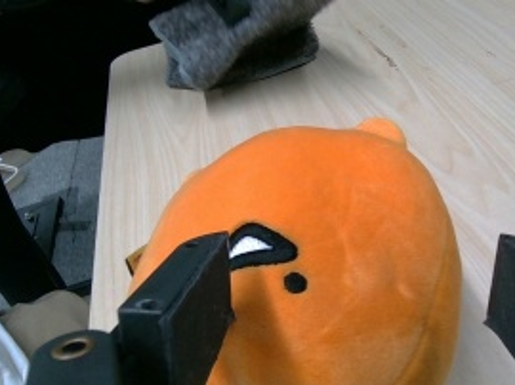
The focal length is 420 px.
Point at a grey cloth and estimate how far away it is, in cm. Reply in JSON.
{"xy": [220, 54], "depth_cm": 33.4}
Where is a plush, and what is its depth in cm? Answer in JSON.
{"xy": [321, 197], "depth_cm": 12.8}
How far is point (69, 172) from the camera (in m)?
1.509
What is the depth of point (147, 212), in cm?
28.9
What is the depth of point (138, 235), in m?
0.275
